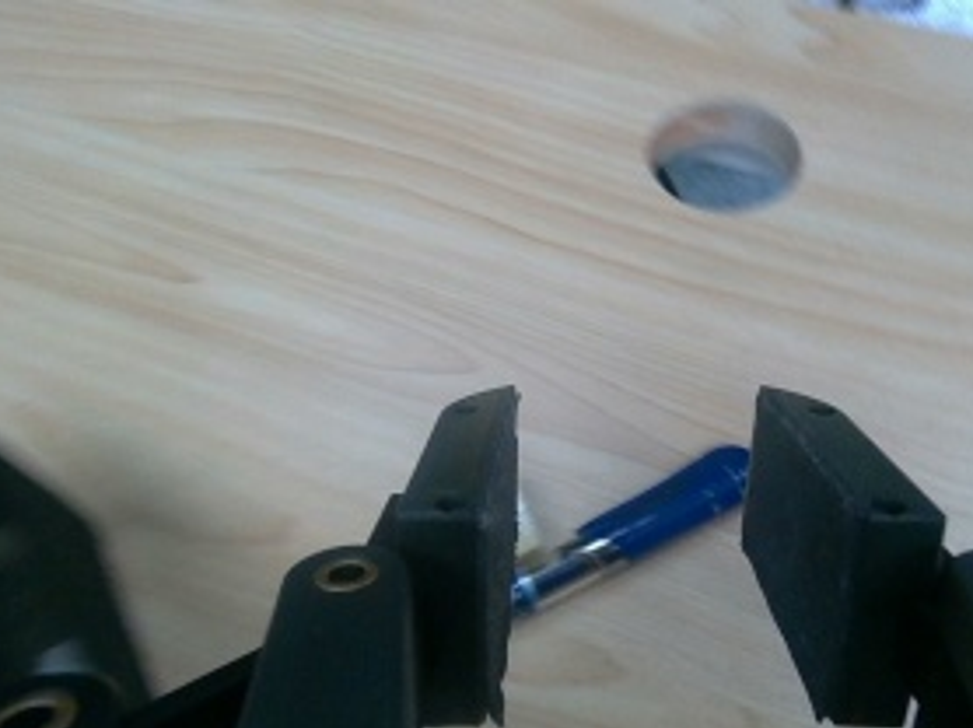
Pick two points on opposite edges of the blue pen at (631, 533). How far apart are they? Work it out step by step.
Real size ≈ 1.4 cm
Edges: (616, 505), (642, 554)
Apparent size = √((642 − 616)² + (554 − 505)²) = 55 px
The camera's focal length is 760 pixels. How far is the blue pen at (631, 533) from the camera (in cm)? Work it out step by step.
Depth = focal length × real size ÷ apparent size = 760 × 1.4 ÷ 55 = 19.3 cm
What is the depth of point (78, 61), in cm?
29.4
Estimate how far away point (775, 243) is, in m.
0.232
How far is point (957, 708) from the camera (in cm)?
6.8
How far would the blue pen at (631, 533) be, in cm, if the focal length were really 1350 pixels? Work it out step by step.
Depth = focal length × real size ÷ apparent size = 1350 × 1.4 ÷ 55 = 34.4 cm
